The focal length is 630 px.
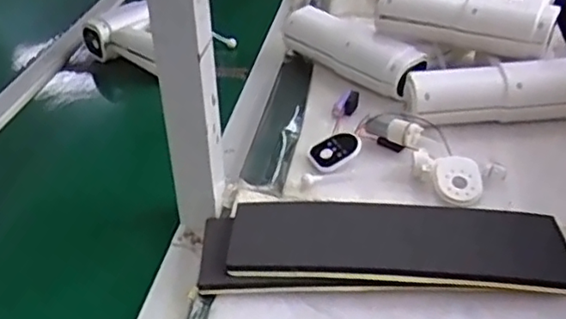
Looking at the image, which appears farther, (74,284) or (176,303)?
(74,284)

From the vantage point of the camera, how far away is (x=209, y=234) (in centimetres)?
59.7

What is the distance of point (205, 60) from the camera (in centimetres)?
53.6

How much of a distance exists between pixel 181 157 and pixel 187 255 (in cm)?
9.7

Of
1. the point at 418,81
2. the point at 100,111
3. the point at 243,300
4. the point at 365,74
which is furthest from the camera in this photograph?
the point at 365,74

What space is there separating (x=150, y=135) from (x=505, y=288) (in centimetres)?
35.7

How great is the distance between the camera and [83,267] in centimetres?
68.0

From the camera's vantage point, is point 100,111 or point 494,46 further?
point 494,46

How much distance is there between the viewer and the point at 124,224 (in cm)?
66.7

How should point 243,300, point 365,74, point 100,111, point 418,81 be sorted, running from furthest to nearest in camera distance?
point 365,74, point 418,81, point 100,111, point 243,300

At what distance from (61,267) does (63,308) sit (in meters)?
0.046

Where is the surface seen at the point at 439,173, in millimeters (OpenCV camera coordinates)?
(166, 15, 681)

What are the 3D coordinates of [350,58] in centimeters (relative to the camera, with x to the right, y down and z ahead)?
(9.0, -13.6, 85.7)

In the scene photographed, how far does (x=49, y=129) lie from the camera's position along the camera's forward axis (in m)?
0.645

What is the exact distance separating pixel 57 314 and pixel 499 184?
497mm

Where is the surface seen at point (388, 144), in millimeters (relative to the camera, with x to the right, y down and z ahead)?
(124, -17, 751)

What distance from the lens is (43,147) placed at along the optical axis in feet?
2.139

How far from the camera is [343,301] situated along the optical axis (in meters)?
0.540

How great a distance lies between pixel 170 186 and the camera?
64.3 cm

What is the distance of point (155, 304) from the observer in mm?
553

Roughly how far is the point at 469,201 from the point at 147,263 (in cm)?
34.8

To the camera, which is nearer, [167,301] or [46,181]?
[167,301]

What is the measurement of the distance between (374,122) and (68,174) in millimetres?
358
